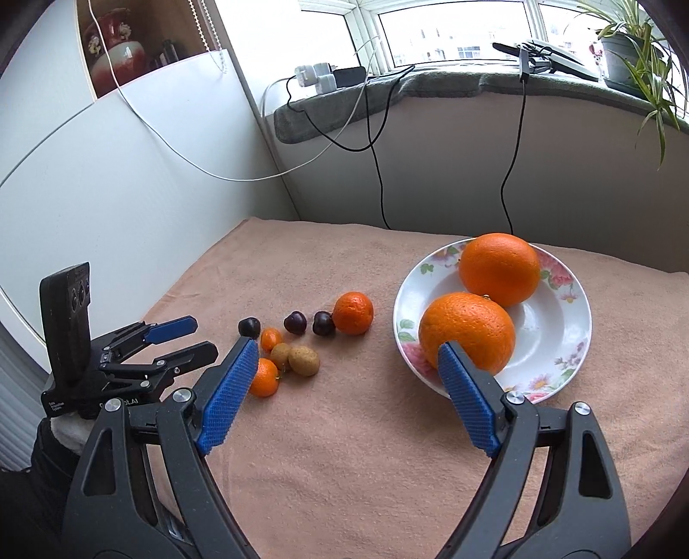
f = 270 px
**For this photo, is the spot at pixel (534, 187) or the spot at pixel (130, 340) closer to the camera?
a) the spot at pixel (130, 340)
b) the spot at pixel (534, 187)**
a

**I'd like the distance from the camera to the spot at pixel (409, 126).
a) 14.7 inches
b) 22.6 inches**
a

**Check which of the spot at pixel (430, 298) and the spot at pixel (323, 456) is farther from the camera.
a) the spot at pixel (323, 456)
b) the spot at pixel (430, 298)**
b

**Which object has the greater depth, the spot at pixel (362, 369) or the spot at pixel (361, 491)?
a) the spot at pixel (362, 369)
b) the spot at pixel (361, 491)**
a

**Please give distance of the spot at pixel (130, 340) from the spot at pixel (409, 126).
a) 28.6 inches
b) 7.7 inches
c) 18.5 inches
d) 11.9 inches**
c

